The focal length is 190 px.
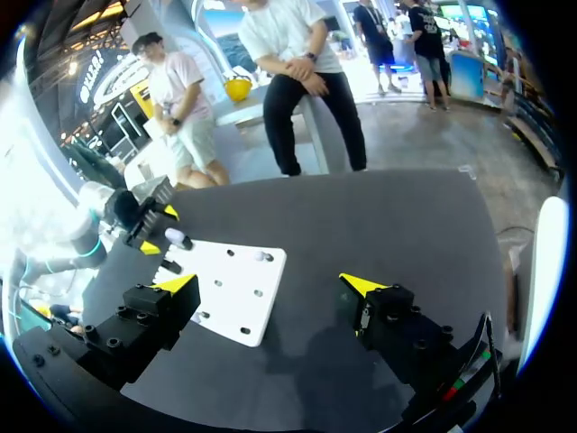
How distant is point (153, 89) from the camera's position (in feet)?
2.798

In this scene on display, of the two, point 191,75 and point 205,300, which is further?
point 191,75

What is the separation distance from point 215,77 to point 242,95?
2.400 meters

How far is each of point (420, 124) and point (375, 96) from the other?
0.953 m

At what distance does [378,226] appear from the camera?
264mm

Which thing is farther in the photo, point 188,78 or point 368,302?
point 188,78

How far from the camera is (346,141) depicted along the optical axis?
3.560 ft

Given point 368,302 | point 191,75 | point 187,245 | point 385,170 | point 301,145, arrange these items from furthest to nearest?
point 301,145, point 191,75, point 187,245, point 385,170, point 368,302

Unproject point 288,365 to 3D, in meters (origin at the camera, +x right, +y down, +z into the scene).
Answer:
(0.014, 0.195, 0.182)

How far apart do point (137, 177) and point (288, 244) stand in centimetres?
181.8

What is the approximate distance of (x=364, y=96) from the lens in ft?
7.080

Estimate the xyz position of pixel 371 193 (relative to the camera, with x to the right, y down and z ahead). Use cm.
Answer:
(16.7, -3.1, 30.8)

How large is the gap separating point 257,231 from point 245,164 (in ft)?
5.724

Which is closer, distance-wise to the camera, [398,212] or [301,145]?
[398,212]

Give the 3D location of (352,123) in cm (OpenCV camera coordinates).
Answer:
(43.8, -51.2, 96.5)

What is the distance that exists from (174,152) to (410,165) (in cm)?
174.2

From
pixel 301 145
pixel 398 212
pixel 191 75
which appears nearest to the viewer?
pixel 398 212

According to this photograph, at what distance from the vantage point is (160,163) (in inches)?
60.73

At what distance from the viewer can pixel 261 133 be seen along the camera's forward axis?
2.420m

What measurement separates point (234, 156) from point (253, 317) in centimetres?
216.8

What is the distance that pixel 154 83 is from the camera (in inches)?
32.51

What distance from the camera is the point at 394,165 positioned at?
4.056ft

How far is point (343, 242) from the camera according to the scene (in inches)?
10.76
